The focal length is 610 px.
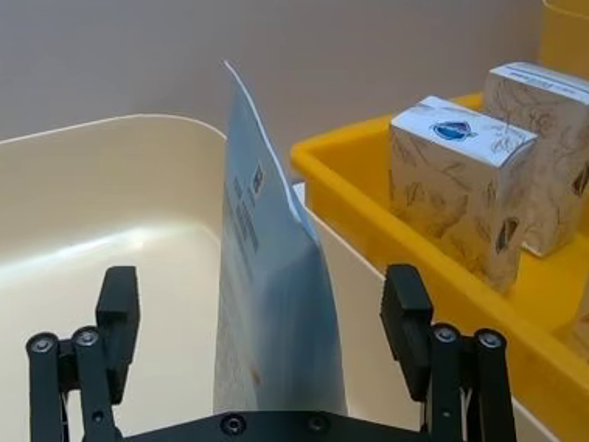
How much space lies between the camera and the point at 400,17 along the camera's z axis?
0.427 metres

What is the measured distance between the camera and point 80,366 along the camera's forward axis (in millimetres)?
150

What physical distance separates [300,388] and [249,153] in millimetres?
60

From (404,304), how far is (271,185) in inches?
1.98

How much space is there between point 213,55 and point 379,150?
0.384ft

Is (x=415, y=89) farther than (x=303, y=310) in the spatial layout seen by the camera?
Yes

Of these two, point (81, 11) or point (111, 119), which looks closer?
point (81, 11)

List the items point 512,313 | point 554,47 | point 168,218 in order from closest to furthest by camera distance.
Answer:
point 512,313, point 168,218, point 554,47

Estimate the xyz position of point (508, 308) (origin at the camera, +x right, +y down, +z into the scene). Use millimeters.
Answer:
(80, 33, 241)

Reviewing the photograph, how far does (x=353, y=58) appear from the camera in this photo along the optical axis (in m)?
0.424

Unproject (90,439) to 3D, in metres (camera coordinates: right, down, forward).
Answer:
(-0.045, 0.048, 0.136)

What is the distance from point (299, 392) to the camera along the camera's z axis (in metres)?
0.155

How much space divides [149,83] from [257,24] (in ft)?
0.251

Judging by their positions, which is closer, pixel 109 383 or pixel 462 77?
pixel 109 383

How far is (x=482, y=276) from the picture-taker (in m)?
0.314

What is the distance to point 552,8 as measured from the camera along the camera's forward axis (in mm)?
427

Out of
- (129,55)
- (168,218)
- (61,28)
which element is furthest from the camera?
(168,218)

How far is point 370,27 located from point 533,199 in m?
0.157

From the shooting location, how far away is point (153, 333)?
0.317 meters

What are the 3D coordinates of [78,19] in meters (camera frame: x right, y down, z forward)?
(-0.116, -0.108, 0.314)

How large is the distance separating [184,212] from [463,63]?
25.6cm

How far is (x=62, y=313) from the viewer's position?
12.86 inches

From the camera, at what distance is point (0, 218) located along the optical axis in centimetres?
33.7
